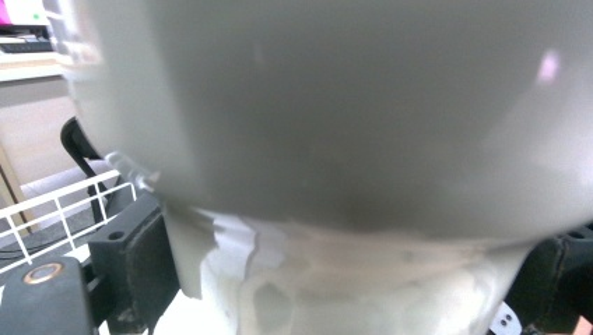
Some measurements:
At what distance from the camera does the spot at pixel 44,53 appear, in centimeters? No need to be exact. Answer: I'd say 132 centimeters.
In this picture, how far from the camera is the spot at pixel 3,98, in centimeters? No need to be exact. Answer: Roughly 115 centimeters from the viewpoint.
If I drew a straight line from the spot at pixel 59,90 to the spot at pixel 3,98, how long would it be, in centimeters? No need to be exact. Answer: Approximately 20 centimeters.
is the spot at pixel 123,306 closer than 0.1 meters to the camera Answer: yes
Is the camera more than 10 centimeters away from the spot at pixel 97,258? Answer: no
